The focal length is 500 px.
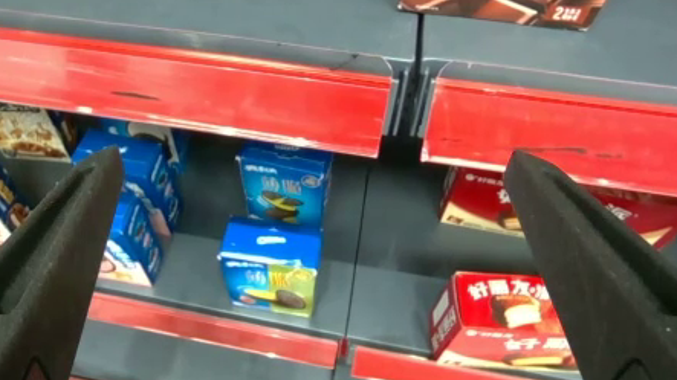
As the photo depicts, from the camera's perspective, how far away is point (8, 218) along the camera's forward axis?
0.554m

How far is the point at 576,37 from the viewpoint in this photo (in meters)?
0.238

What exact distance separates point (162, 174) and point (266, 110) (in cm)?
37.1

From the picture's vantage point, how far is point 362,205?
2.190 ft

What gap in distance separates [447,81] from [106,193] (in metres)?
0.160

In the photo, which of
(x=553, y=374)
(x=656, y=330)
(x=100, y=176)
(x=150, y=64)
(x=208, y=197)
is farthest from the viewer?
(x=208, y=197)

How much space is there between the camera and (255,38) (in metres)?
0.231

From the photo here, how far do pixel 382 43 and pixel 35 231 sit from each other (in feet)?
0.593

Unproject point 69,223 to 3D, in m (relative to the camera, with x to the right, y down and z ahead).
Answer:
(-0.050, 0.006, 0.088)

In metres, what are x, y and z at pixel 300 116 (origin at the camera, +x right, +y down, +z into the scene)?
(-0.019, -0.036, 0.242)

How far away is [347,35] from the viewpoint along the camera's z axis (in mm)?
234

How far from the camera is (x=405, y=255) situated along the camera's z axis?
0.635 m

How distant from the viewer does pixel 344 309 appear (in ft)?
1.955

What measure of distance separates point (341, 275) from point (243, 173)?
0.175 m

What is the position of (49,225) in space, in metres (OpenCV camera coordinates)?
(-0.055, 0.007, 0.089)

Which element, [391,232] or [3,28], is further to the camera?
[391,232]

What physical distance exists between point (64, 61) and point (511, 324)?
1.407 ft

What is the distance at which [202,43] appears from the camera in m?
0.234

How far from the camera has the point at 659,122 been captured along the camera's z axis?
0.732ft

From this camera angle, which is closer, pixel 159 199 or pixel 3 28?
pixel 3 28

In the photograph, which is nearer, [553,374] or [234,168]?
[553,374]

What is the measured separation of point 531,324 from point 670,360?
1.436ft

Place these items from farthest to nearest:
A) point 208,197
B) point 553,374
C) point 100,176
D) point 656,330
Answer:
point 208,197 → point 553,374 → point 100,176 → point 656,330
